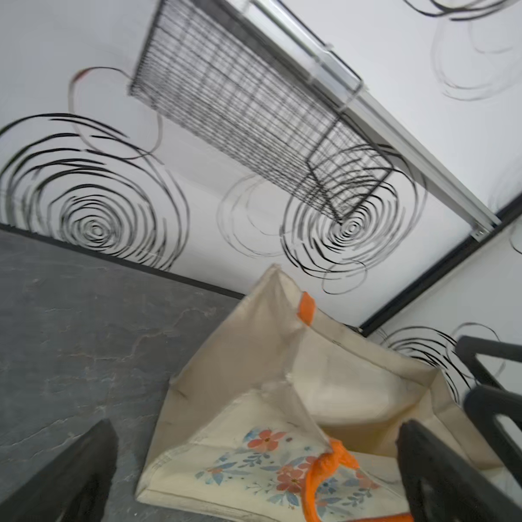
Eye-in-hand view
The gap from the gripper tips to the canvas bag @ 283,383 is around 130mm.
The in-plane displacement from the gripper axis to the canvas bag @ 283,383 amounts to 18mm to the right and 87mm down.
